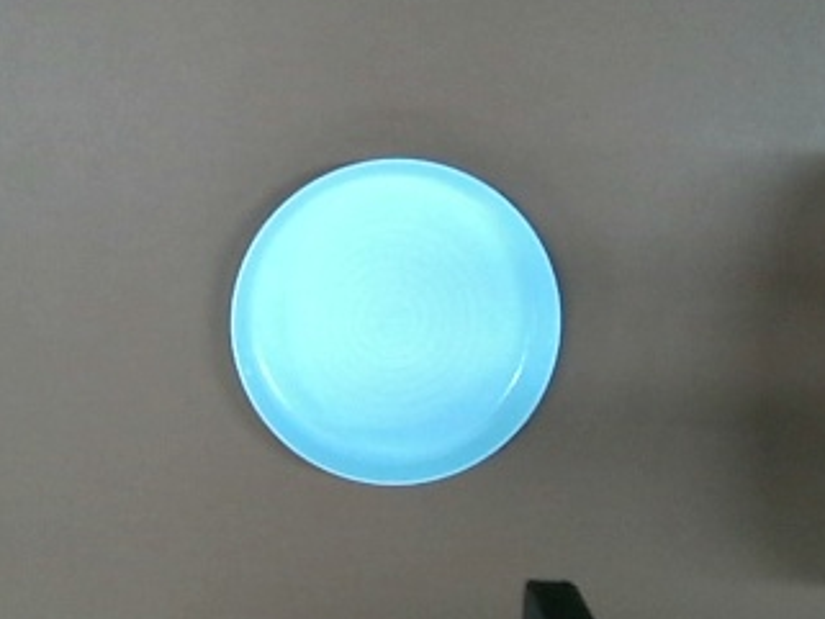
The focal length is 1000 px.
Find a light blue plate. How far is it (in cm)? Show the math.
Location: (394, 301)
Edges: (232, 322), (558, 322)
Size in the image = 558 - 232 = 326 px
Actual size ≈ 18.6 cm
Distance = focal length · actual size / size in the image = 1000 · 18.6 / 326 = 57.1 cm
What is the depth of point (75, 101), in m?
0.570
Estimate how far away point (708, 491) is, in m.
0.590
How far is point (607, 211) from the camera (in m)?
0.575
